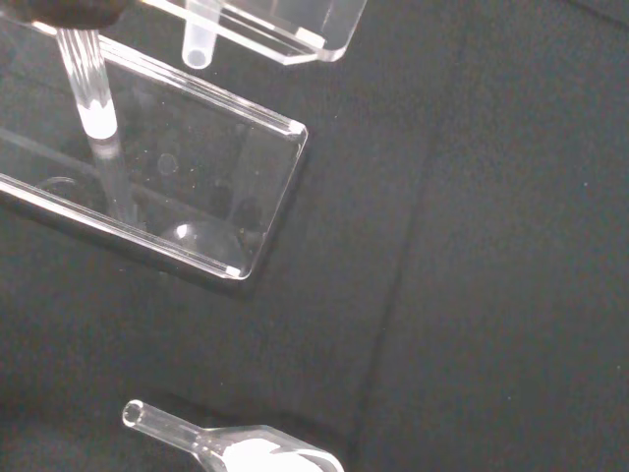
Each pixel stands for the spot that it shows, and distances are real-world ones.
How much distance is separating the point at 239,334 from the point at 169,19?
0.184 metres

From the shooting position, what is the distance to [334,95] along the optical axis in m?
0.353

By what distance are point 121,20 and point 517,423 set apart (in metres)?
0.306

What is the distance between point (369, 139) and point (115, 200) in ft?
0.474

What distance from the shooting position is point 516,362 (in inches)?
12.88

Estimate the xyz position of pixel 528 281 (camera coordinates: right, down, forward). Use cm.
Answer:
(12.0, 2.5, 34.4)

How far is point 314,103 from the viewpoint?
0.348 meters

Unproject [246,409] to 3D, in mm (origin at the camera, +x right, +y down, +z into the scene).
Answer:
(-34, 83, 288)

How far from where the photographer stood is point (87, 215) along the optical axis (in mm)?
299

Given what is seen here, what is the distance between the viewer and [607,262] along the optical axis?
0.360 meters

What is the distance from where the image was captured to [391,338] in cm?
31.5

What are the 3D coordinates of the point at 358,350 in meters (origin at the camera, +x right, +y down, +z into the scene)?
(0.021, 0.059, 0.309)

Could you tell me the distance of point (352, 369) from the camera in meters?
0.306

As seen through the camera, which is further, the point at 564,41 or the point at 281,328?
the point at 564,41

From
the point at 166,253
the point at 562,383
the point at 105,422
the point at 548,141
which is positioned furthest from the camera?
the point at 548,141

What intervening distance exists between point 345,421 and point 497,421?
8.2cm

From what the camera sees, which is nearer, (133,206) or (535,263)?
(133,206)

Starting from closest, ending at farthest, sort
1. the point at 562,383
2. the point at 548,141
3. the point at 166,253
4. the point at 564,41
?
the point at 166,253 → the point at 562,383 → the point at 548,141 → the point at 564,41

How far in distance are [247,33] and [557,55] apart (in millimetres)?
322

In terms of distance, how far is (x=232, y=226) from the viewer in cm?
31.3

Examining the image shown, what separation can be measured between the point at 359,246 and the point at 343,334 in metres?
0.050

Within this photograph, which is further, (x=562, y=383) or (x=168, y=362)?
(x=562, y=383)

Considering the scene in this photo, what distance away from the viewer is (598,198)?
372 millimetres
